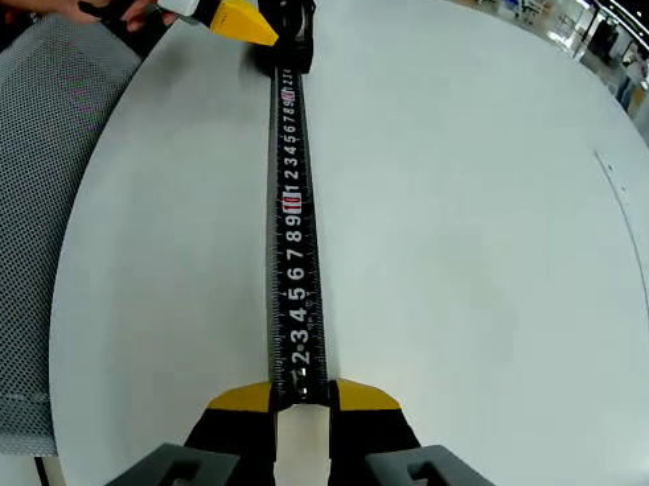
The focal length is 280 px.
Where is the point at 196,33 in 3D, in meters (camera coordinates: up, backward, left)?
(0.282, -0.266, 0.165)

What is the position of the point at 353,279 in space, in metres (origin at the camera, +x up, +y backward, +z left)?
(-0.019, -0.144, -0.015)

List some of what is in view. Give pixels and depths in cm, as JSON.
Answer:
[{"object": "blade", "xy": [291, 197], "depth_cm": 14.2}, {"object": "case", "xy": [291, 24], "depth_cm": 18.5}]

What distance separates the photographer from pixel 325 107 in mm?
189

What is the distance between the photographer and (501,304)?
0.141 meters

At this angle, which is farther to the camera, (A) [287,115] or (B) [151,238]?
(A) [287,115]

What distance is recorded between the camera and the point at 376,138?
0.588ft

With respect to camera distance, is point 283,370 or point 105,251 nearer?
point 283,370

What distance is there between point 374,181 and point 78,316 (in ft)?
0.701

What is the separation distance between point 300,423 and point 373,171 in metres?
0.149

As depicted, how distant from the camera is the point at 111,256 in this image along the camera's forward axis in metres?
0.143

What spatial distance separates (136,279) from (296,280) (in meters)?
0.101

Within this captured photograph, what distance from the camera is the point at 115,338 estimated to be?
0.124m

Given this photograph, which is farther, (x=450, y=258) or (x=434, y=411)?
(x=450, y=258)

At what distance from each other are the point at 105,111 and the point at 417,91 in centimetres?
33.4

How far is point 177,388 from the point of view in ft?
0.388

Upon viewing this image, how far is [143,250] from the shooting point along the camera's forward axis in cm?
14.6

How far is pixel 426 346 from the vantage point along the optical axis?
0.434 ft
